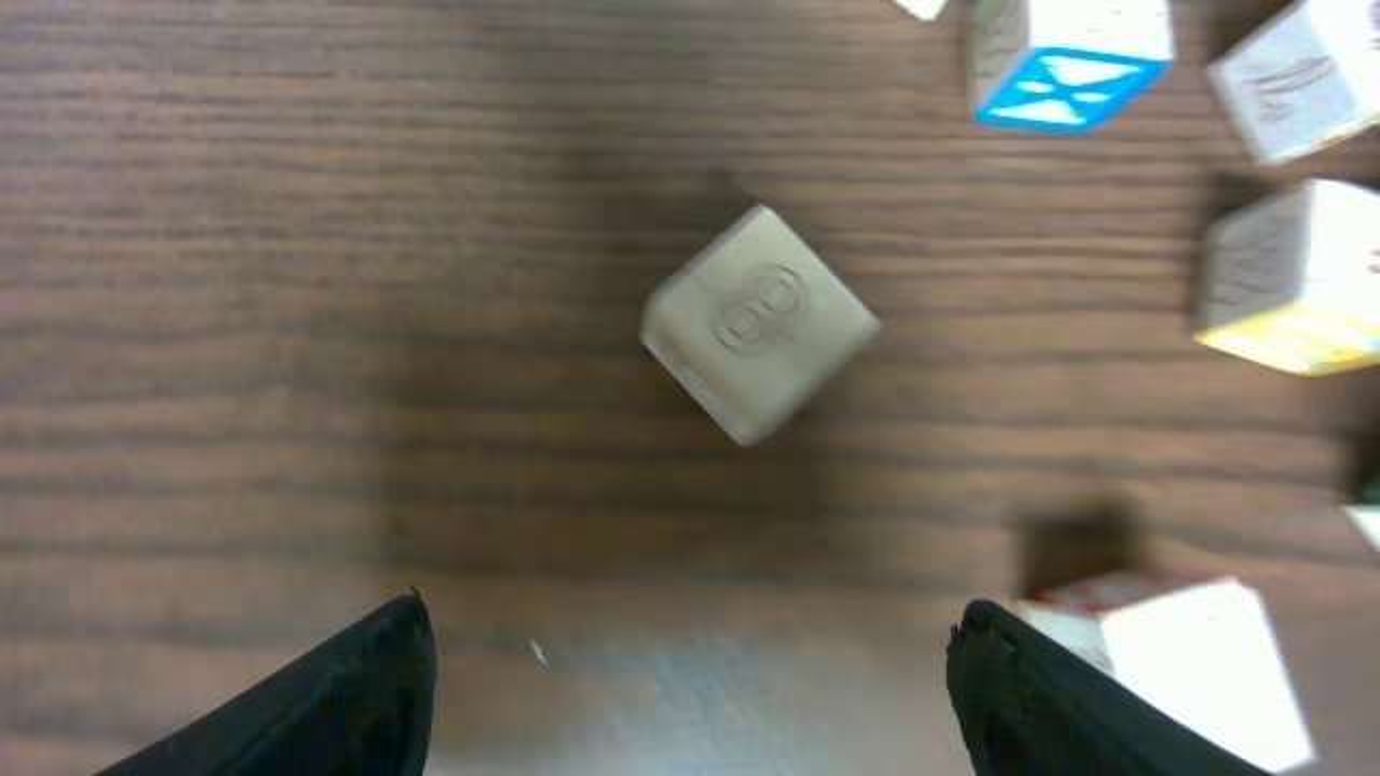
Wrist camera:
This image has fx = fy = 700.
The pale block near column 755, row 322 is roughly 3.4 cm across.
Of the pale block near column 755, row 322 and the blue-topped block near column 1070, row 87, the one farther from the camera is the blue-topped block.
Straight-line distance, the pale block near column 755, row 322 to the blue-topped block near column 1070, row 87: 10.1 cm.
